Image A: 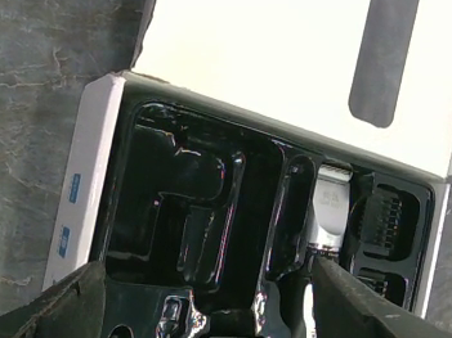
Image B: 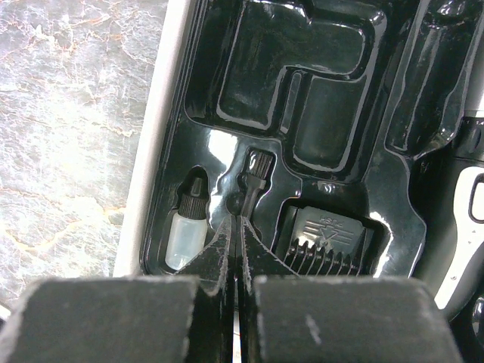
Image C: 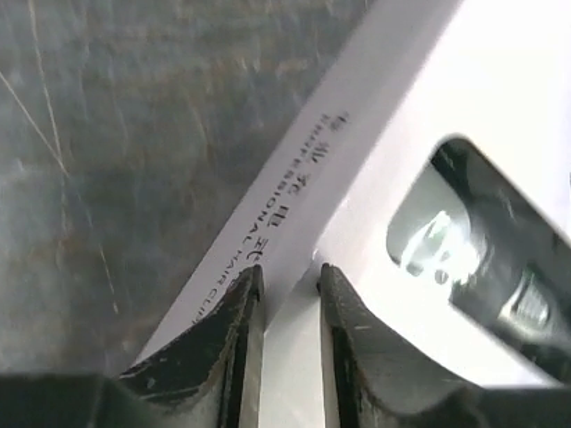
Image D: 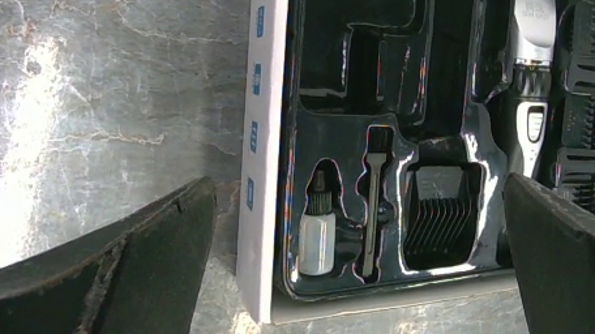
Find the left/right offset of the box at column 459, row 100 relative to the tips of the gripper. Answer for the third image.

right by 4.9 centimeters

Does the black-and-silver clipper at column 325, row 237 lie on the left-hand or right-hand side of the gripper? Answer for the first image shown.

right

